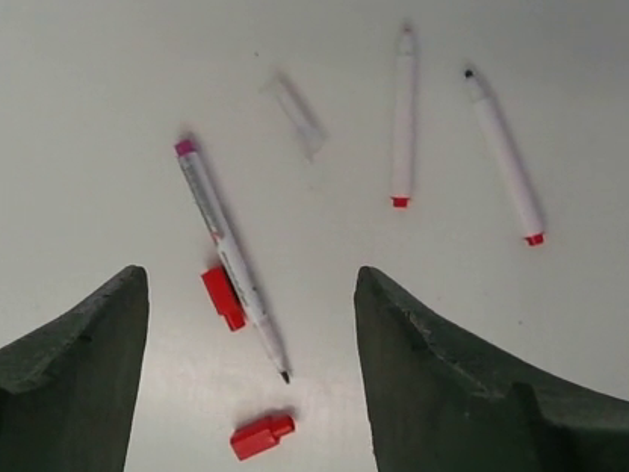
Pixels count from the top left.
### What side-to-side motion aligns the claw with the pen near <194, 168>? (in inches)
left 1.2 in

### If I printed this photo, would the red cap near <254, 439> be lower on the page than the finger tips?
yes

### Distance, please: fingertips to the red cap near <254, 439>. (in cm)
around 18.9 cm

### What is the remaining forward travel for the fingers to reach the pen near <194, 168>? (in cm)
around 12.5 cm

